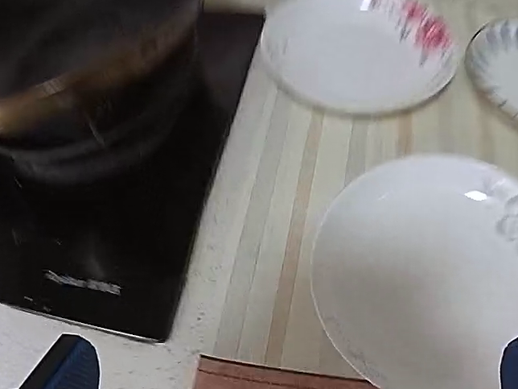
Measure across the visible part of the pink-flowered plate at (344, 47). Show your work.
Real size: about 21.2 cm
Edge pixels: (261, 49), (456, 49)
Size in pixels = 456 - 261 = 195 px
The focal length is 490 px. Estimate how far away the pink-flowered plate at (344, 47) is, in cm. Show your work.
Depth = focal length * real size / size in pixels = 490 * 21.2 / 195 = 53.3 cm
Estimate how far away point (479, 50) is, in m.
0.507
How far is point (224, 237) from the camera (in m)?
0.400
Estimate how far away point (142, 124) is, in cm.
42.1
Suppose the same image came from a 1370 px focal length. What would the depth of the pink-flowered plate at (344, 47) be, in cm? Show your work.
Depth = focal length * real size / size in pixels = 1370 * 21.2 / 195 = 148.9 cm
